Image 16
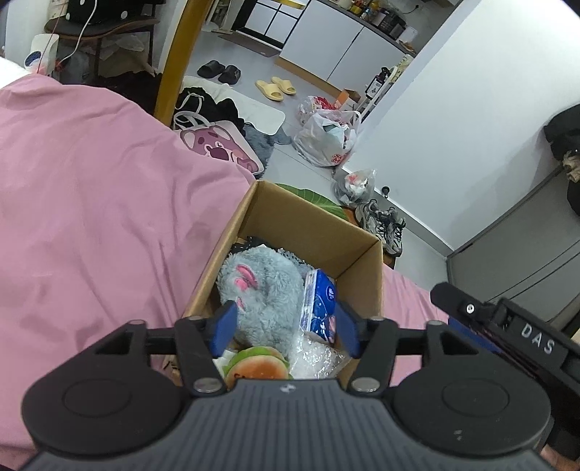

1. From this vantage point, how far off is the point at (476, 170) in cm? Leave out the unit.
107.6
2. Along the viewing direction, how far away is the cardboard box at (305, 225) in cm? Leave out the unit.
30.0
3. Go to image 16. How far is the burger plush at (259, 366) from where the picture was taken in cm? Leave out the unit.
19.7
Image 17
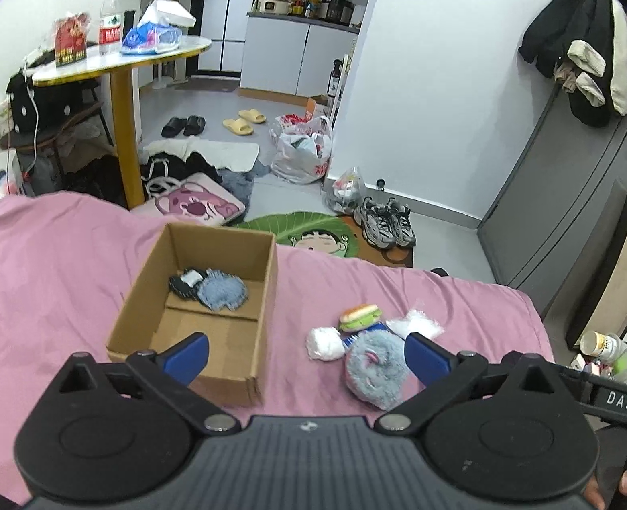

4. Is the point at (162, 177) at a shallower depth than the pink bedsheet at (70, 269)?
no
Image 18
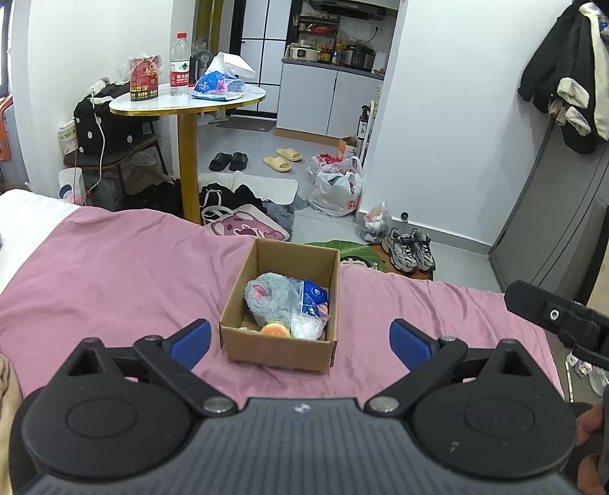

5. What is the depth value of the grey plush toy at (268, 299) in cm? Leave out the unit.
43.7
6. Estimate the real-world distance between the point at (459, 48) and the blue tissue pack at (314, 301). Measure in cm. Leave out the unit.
129.7
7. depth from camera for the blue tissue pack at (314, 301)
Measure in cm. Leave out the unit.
46.2
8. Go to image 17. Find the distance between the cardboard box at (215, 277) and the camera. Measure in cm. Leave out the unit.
40.0
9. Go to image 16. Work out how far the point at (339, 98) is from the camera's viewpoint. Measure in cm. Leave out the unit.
155.5
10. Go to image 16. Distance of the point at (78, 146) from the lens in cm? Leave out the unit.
27.1
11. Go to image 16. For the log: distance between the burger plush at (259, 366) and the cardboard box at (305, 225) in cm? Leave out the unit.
16.2
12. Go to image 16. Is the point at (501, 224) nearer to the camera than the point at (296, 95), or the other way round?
point at (501, 224)
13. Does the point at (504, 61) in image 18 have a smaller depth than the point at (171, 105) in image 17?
yes
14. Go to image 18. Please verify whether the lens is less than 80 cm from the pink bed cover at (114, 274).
yes
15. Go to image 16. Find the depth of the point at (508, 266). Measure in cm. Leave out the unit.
102.1
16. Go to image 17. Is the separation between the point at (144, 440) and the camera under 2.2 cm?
no
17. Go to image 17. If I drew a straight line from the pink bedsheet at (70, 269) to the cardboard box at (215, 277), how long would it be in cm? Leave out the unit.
26.1
